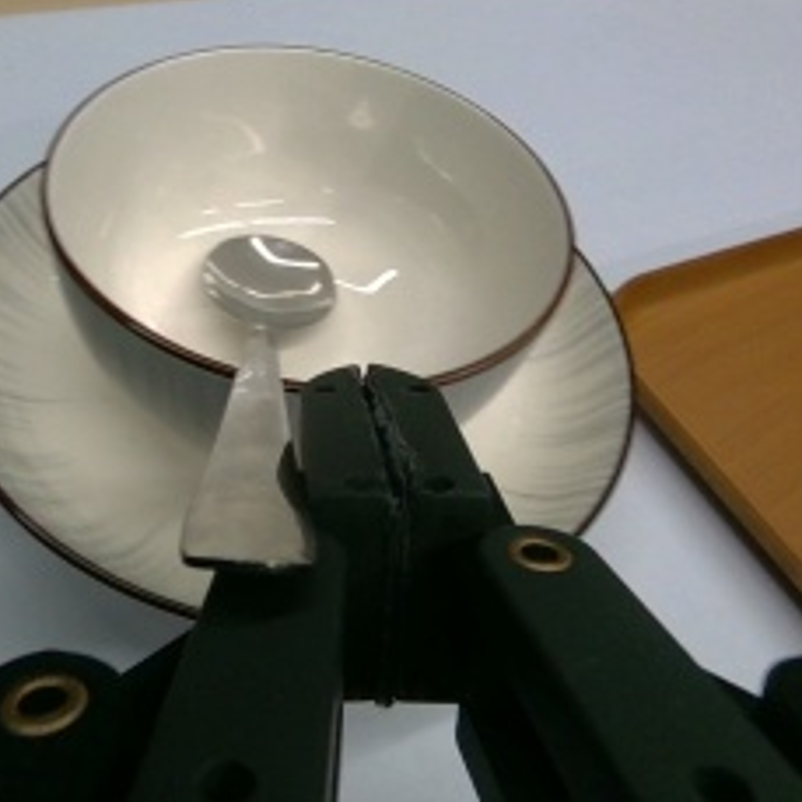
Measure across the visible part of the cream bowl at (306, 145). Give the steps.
True size ≈ 11.3 cm
Opposite edges: (47, 215), (569, 215)
Size in the image = 569 − 47 = 522 px
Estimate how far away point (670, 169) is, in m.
0.331
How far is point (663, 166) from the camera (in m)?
0.332
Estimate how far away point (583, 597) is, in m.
0.066
